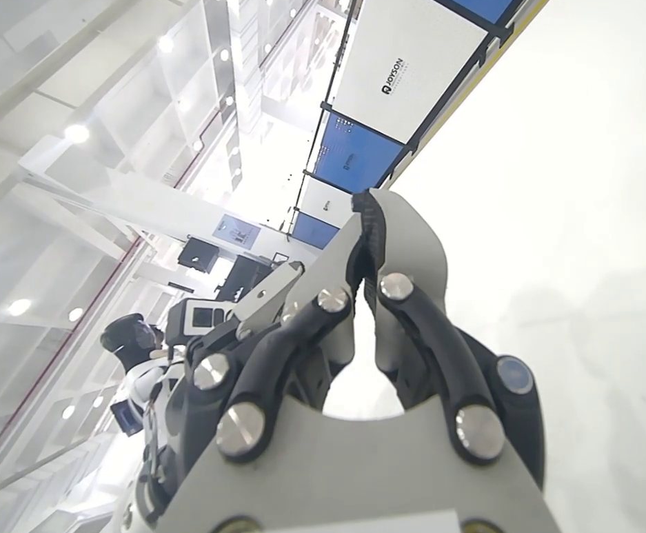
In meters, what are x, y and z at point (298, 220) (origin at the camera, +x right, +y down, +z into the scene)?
(-0.350, -0.848, 5.419)

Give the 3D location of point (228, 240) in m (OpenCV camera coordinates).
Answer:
(-1.570, -0.513, 5.734)

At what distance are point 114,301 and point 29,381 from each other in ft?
6.999

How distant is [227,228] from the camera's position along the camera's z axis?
5743 mm

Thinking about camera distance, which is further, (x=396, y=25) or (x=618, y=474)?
(x=396, y=25)

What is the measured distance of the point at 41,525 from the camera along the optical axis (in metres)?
8.108

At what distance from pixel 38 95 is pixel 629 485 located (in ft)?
24.835

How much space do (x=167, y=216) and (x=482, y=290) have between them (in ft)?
19.812

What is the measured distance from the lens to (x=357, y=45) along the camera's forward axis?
2.223 metres

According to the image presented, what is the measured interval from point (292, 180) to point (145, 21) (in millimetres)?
4241

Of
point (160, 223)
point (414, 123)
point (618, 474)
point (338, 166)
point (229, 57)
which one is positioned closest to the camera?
point (618, 474)

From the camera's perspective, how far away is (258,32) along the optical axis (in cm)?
767.8

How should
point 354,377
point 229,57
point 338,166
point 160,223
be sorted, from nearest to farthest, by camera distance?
point 354,377, point 338,166, point 160,223, point 229,57

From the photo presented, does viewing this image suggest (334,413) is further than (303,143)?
No

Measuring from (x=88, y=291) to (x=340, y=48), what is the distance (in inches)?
322.86

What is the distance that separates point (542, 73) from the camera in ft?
0.740

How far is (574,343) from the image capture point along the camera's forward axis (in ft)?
0.465

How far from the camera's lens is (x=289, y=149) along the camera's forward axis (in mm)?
8209

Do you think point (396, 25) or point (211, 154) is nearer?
point (396, 25)

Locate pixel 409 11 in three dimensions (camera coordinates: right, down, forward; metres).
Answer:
(0.605, -1.795, 1.849)

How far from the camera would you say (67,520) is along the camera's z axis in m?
8.059

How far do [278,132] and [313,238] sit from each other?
404.5 cm

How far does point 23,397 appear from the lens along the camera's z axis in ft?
26.203
